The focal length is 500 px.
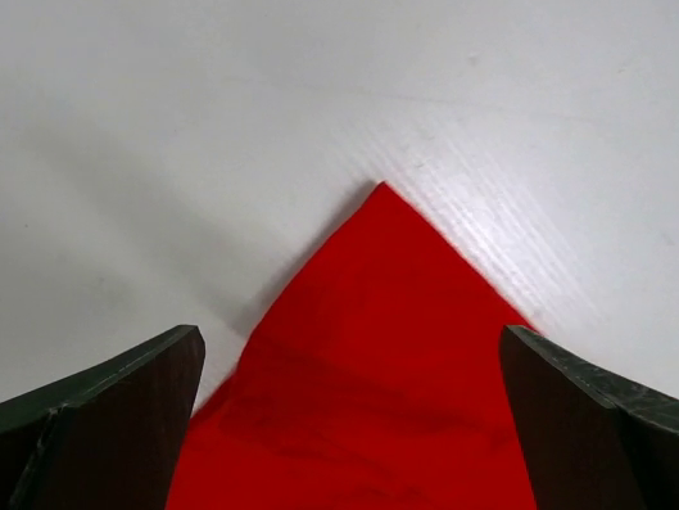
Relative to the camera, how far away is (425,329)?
0.810 feet

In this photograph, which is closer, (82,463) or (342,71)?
(82,463)

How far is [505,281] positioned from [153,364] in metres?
0.188

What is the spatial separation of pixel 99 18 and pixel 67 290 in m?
0.110

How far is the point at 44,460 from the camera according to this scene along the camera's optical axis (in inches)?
3.12

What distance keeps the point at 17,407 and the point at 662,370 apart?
1.041ft

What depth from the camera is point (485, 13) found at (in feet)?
0.770

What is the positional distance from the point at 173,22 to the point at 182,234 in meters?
0.086

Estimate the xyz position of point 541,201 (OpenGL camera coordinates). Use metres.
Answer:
(0.103, 0.028, -0.252)

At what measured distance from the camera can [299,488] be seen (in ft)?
0.807

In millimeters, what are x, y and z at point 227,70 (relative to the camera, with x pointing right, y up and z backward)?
(-47, 77, -217)

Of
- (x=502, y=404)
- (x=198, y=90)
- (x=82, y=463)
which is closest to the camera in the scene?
(x=82, y=463)

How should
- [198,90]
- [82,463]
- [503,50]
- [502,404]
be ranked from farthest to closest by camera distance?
[502,404] → [503,50] → [198,90] → [82,463]

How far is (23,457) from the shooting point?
0.245 ft

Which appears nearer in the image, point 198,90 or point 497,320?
point 198,90

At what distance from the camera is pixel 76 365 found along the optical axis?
221 millimetres

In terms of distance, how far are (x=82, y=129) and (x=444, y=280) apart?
172 millimetres

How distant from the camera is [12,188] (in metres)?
0.208

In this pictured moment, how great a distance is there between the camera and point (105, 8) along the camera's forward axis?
206 mm

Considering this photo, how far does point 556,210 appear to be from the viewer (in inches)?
10.02

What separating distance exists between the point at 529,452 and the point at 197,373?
3.76 inches

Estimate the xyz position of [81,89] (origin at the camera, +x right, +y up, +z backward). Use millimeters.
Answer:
(-103, 66, -208)

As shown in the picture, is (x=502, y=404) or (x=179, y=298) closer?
(x=179, y=298)
